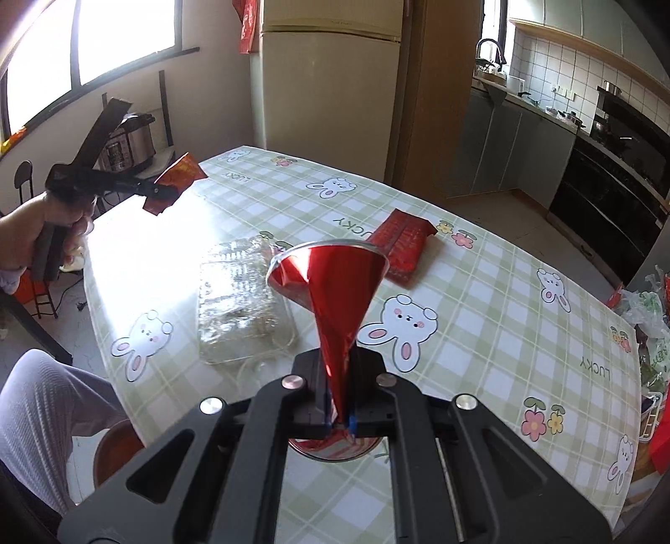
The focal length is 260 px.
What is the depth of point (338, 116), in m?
0.75
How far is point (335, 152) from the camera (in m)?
0.84
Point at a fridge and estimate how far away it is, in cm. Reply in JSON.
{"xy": [324, 63], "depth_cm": 60.0}
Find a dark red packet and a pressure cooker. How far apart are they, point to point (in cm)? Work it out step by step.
Dark red packet: at (401, 237), depth ~ 36.6 cm
Pressure cooker: at (129, 150), depth ~ 67.6 cm
Offset across the image ~ 98.2 cm
Depth offset = 67.6 - 36.6 = 31.0 cm
Distance = sqrt(offset across the image**2 + depth offset**2) = sqrt(98.2**2 + 31.0**2) = 103.0 cm
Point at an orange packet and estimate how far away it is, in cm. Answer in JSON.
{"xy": [184, 170], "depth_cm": 29.4}
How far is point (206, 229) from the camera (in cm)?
40.4
